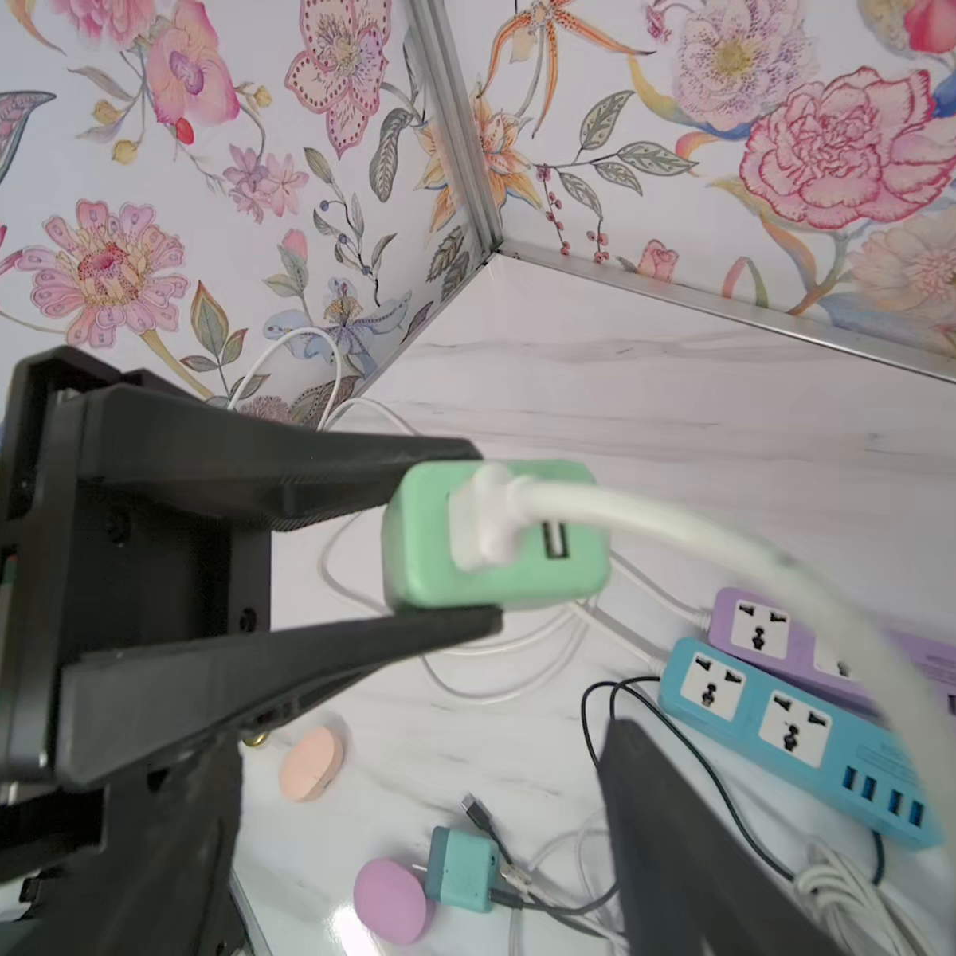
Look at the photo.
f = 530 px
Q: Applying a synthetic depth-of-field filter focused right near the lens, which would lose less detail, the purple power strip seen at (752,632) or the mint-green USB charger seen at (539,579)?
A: The mint-green USB charger.
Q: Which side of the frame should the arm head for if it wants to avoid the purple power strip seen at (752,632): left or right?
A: Left.
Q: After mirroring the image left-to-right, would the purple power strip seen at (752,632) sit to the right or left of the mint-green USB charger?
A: Left.
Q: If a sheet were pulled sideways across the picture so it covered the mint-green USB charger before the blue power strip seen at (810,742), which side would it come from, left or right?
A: Left.
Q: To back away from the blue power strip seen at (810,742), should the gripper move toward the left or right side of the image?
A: Left.
